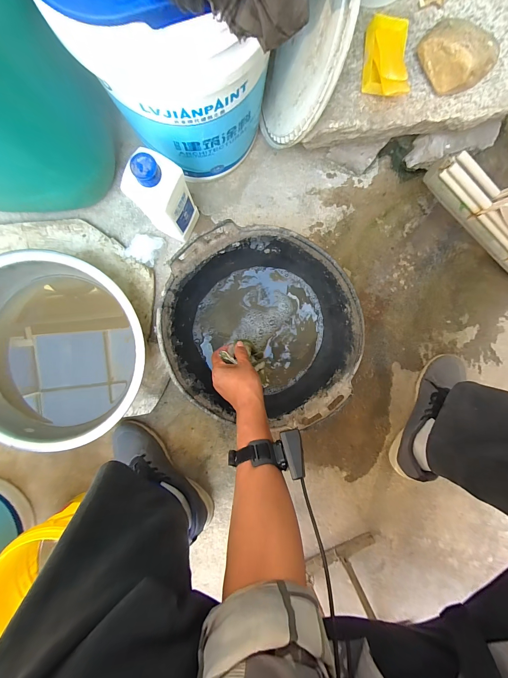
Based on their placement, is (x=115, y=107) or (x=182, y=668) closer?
(x=182, y=668)

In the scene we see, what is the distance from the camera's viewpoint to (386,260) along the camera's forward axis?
0.687 metres

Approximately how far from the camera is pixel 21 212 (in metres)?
0.602

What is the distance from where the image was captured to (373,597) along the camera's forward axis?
667mm

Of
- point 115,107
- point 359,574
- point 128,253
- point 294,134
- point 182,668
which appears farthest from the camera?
point 359,574

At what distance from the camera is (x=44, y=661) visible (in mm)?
203

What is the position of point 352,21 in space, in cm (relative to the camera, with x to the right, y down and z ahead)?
(13.2, -42.5, 36.1)

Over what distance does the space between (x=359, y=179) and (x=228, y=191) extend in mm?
308

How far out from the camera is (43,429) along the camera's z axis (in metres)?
0.570

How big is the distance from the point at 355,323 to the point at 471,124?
0.429 metres

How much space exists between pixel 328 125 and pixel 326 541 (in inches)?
36.22

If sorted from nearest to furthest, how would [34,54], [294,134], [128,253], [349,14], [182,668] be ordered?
[182,668] → [34,54] → [349,14] → [294,134] → [128,253]

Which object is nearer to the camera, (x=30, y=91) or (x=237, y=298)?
(x=30, y=91)

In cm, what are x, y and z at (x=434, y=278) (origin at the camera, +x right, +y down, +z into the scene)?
(45.8, -15.4, 68.5)

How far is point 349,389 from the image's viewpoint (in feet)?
1.726

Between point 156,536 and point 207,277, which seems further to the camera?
point 207,277

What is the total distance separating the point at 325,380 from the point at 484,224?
0.461 m

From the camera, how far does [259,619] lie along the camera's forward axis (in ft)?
0.825

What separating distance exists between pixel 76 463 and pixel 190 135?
0.764 m

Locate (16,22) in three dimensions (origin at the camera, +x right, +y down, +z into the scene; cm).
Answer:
(-26.0, -34.6, 29.5)

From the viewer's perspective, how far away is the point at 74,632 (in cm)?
22.4

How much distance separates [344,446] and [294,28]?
0.733 m

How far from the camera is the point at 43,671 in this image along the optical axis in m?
0.197
